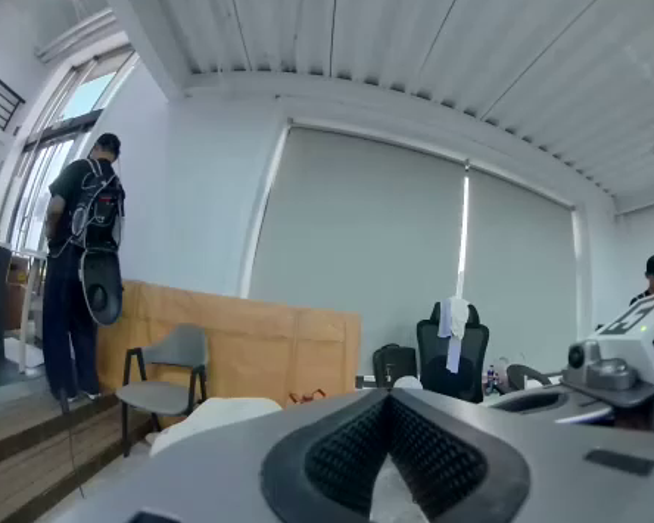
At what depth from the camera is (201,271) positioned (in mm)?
1534

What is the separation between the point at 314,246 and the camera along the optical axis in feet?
5.747

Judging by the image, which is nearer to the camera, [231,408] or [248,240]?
[231,408]

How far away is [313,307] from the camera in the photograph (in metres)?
1.684

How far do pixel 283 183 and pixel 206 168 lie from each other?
24.47 inches

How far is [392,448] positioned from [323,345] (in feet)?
4.532

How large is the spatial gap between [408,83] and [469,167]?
0.979 meters

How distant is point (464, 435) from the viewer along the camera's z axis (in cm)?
5.1

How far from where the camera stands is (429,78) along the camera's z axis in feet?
4.657

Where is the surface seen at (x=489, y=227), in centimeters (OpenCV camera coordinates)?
(151.4, -35.2, 171.9)

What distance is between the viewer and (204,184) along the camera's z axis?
1.656 metres

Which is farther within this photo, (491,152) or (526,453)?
(491,152)

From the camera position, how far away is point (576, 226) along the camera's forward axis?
161.0 centimetres

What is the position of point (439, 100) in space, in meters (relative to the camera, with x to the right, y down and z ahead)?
(0.925, -1.490, 1.593)

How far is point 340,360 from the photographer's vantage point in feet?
4.482

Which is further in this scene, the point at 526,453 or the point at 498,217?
the point at 498,217

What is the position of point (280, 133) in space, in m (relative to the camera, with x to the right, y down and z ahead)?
(-0.437, -1.099, 1.832)

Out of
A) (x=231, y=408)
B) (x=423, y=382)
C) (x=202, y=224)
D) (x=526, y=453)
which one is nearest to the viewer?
(x=526, y=453)

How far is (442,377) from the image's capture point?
1.190m

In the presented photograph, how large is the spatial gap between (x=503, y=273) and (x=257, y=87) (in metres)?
2.841

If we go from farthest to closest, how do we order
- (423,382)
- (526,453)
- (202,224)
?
(202,224), (423,382), (526,453)

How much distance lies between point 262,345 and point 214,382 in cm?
43.5

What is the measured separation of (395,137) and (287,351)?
1.953 metres
